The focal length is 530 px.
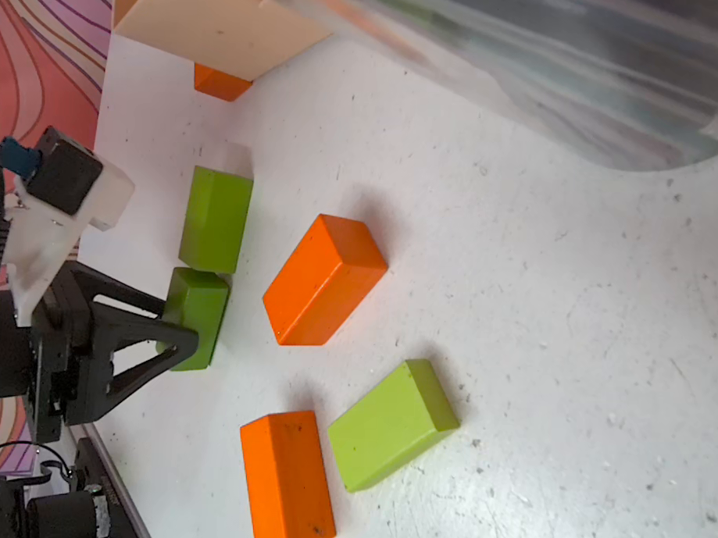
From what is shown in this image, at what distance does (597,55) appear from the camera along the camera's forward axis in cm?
11.0

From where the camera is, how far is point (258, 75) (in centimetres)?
33.4

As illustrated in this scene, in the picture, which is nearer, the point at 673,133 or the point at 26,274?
the point at 673,133

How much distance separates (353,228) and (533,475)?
125mm

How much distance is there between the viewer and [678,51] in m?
0.115

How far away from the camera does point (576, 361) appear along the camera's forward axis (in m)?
0.181

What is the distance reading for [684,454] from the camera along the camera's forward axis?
0.156 m

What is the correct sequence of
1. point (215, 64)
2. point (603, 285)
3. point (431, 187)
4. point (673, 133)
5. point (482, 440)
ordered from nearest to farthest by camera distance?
point (673, 133) < point (603, 285) < point (482, 440) < point (431, 187) < point (215, 64)

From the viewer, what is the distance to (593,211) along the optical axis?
182 millimetres

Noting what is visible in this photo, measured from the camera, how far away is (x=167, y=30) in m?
0.283

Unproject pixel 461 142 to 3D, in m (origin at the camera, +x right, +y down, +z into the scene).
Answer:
(0.042, -0.049, 0.224)

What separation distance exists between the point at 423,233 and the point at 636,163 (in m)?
0.092

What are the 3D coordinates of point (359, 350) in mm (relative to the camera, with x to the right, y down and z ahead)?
(-1, 38, 258)

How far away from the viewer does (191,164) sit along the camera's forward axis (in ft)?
1.367

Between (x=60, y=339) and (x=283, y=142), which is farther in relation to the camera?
(x=283, y=142)

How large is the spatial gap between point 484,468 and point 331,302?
0.312ft

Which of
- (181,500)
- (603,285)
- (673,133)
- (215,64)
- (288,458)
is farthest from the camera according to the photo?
(181,500)

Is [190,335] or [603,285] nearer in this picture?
[603,285]

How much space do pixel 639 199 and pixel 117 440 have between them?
485mm

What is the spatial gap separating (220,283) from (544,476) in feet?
0.767

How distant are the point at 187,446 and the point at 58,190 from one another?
0.205 m

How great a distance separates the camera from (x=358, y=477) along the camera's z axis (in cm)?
23.1

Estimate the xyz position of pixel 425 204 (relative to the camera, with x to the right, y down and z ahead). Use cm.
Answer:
(2.9, -2.6, 23.6)
